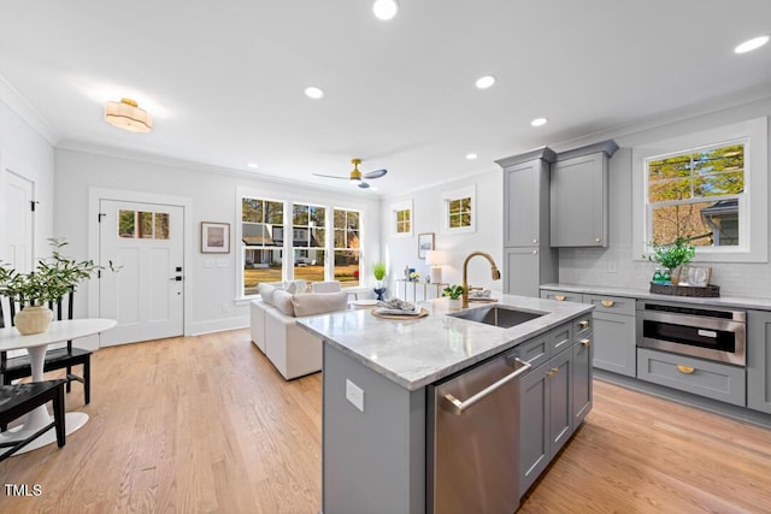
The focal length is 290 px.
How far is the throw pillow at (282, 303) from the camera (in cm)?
317.9
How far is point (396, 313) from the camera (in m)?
1.74
